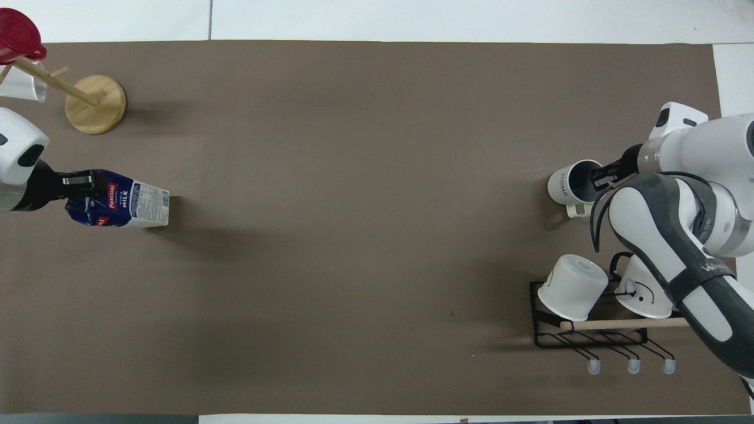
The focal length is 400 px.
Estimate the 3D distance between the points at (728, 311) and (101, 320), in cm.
101.6
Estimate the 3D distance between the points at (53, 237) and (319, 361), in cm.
61.7
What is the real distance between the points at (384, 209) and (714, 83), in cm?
77.6
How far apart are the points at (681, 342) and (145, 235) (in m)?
1.128
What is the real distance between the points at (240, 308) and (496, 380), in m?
0.546
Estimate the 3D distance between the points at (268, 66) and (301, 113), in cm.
13.1
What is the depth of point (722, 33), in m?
0.903
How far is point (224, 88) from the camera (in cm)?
88.6
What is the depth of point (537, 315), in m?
0.818
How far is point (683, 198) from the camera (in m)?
0.474
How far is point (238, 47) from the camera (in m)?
0.893
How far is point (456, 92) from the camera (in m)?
0.883
